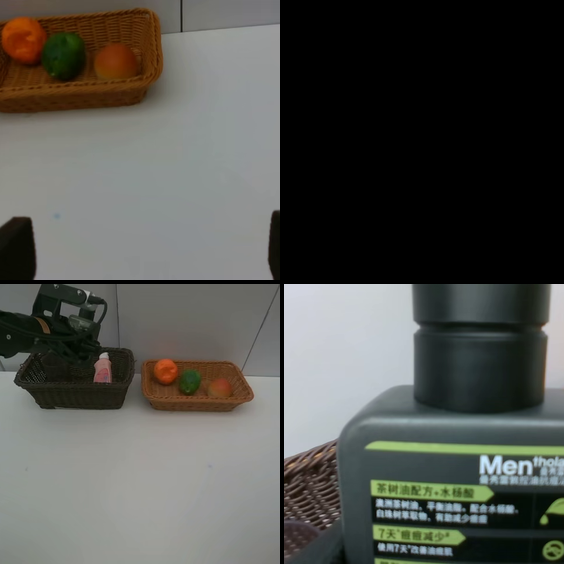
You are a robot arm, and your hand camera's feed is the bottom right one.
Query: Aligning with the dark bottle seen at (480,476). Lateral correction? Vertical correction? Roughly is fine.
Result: 0 cm right / 4 cm up
